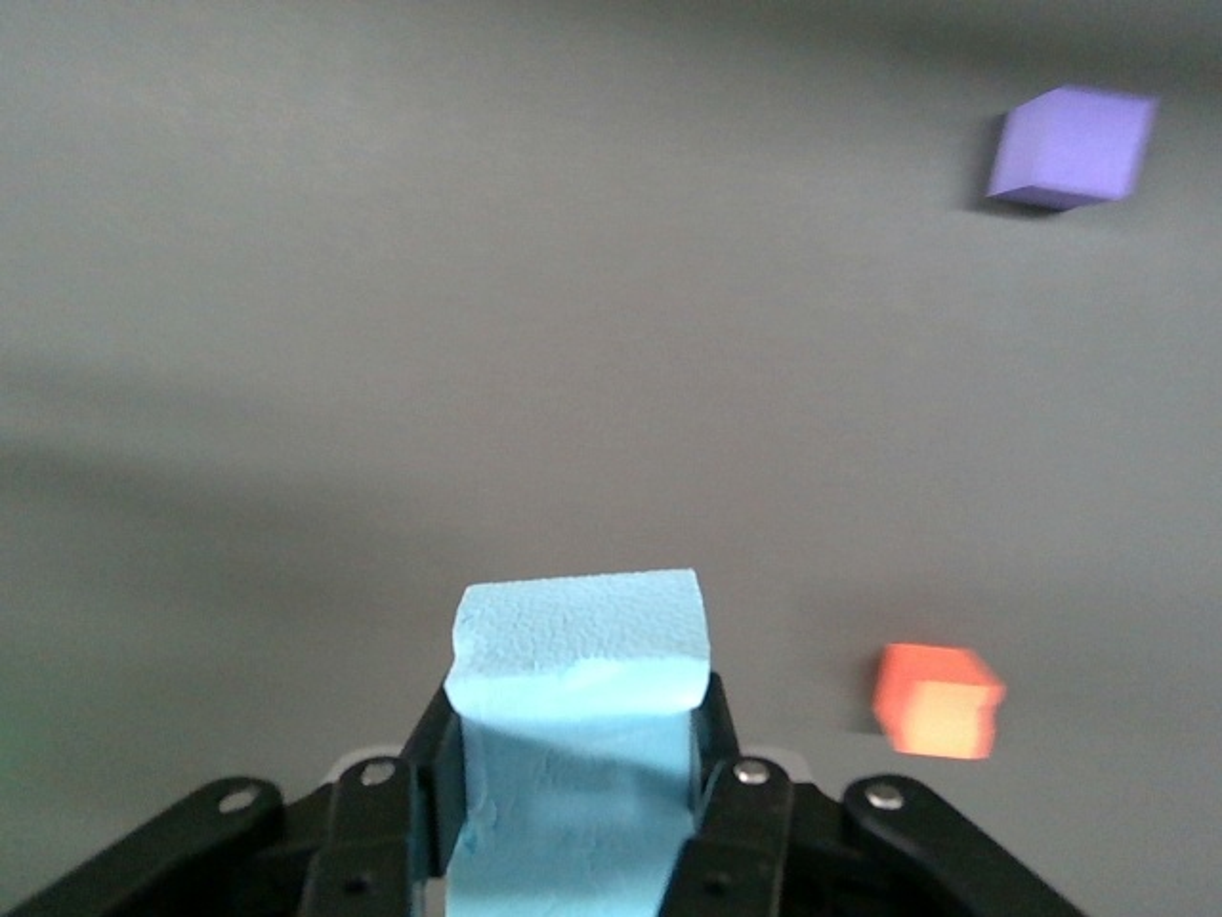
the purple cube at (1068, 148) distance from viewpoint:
47 cm
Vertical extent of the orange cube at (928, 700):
6 cm
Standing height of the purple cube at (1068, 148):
6 cm
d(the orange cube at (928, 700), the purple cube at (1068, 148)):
39 cm
